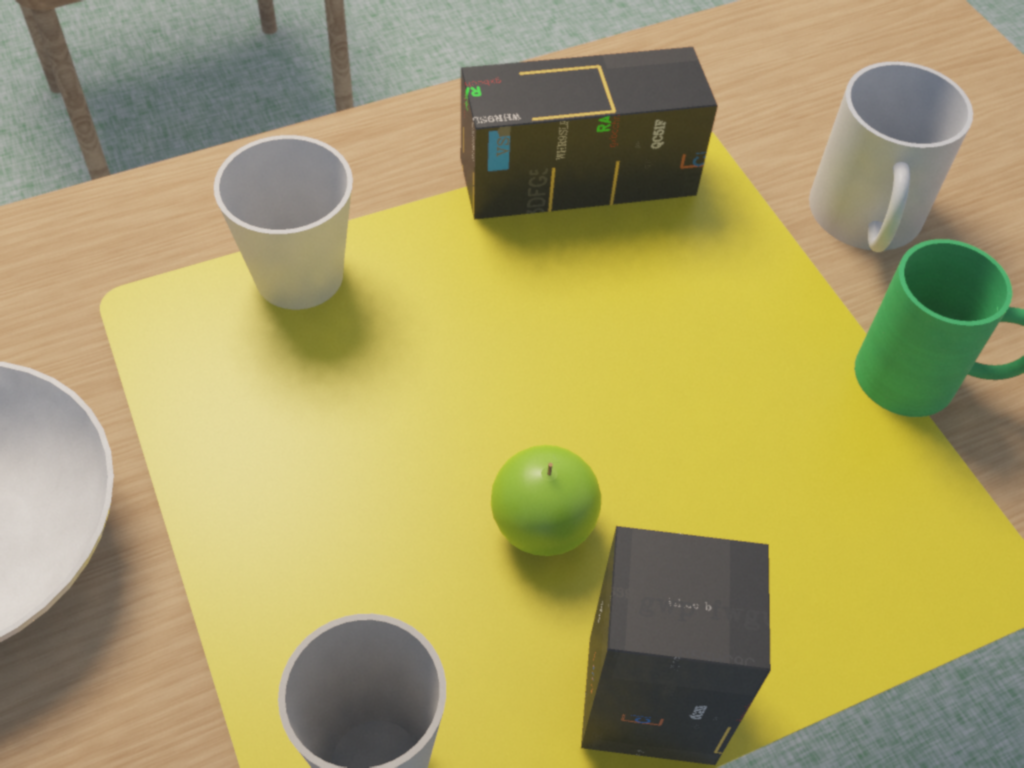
Next: depth of the mug at pixel column 884, row 163 minus depth of the box at pixel column 676, row 645.
[A] 0.187 meters
[B] 0.264 meters
[C] 0.133 meters
[D] 0.371 meters
B
Camera-wise, the spot at pixel column 915, row 57 or the cup at pixel column 286, row 200, which is closer?
[A] the cup at pixel column 286, row 200
[B] the spot at pixel column 915, row 57
A
What margin of depth does the spot at pixel column 363, row 390 have over the spot at pixel column 322, row 643?
[A] 0.447 meters
[B] 0.095 meters
[C] 0.207 meters
[D] 0.968 meters
C
Looking at this photo, is the spot at pixel column 960, row 523 farther from the camera than the spot at pixel column 963, row 82?
[A] No
[B] Yes
A
From this vantage point, how far off is the spot at pixel column 922, row 283?
[A] 0.748 meters
[B] 0.230 meters
[C] 0.127 meters
[D] 0.415 meters
A
What's the camera depth reading for the spot at pixel column 906, row 338?
[A] 0.709 meters
[B] 2.386 meters
[C] 1.301 meters
[D] 4.378 meters
A
